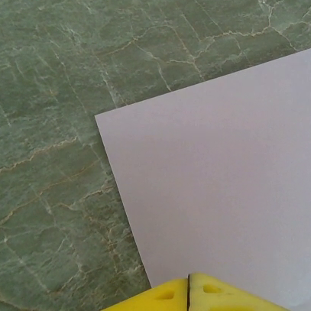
> What's the fingertip-to-target distance if the target is the paper at [254, 170]?
roughly 5 centimeters
